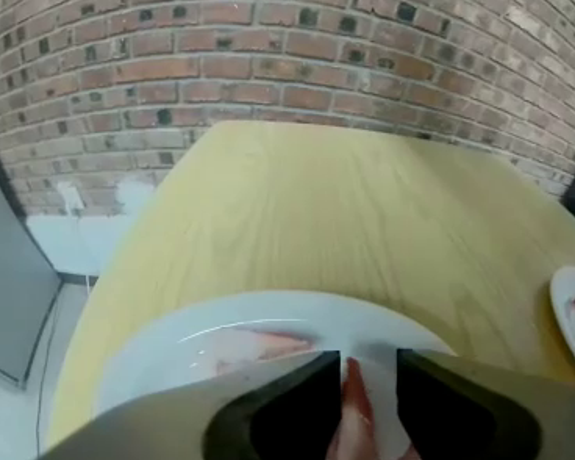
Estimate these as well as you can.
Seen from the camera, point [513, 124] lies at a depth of 46 cm.
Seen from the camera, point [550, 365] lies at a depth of 8 cm.
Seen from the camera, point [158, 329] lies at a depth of 12 cm.
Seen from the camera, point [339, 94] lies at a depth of 52 cm.
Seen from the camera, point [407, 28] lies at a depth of 39 cm.
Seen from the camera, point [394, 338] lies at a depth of 10 cm.
